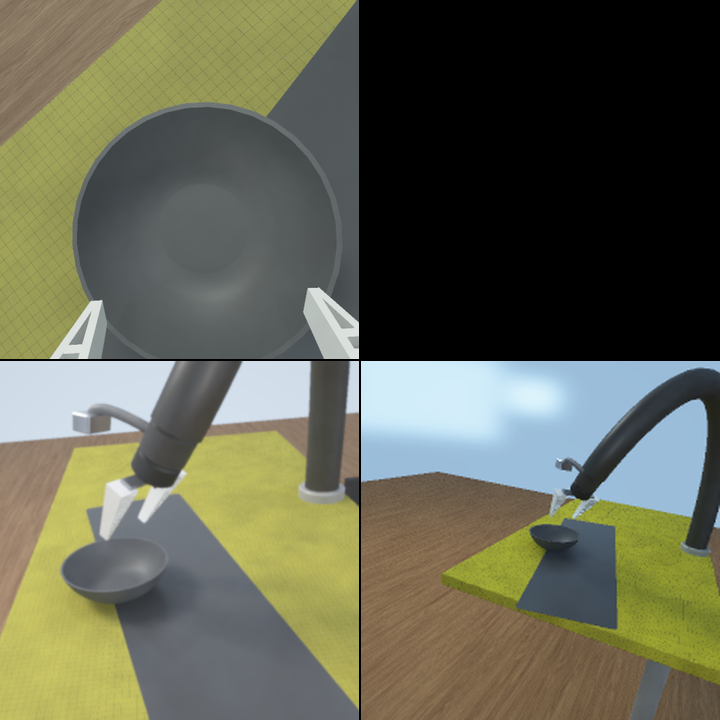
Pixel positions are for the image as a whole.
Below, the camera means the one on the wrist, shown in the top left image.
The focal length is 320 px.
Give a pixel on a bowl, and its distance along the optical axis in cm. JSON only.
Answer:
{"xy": [206, 234], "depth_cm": 22.3}

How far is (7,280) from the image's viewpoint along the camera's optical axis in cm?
24.2

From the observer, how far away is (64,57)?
1221 millimetres

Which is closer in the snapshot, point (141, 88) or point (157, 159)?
point (157, 159)

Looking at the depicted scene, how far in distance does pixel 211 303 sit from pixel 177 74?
0.547 ft

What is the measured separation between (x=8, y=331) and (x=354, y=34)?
0.336m

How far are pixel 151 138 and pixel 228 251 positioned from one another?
94mm

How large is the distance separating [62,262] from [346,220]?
0.680 ft

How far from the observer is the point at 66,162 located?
244mm

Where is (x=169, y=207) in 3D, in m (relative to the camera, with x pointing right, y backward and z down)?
(-0.007, -0.228, 0.020)

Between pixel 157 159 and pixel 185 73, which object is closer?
pixel 157 159

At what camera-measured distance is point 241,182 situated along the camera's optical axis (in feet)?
0.728

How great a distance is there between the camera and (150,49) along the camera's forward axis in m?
0.243

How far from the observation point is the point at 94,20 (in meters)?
1.219

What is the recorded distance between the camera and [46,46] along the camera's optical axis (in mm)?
1233

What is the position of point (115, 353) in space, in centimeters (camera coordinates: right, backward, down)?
(-4.6, -22.8, 12.6)

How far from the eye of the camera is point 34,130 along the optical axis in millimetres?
249
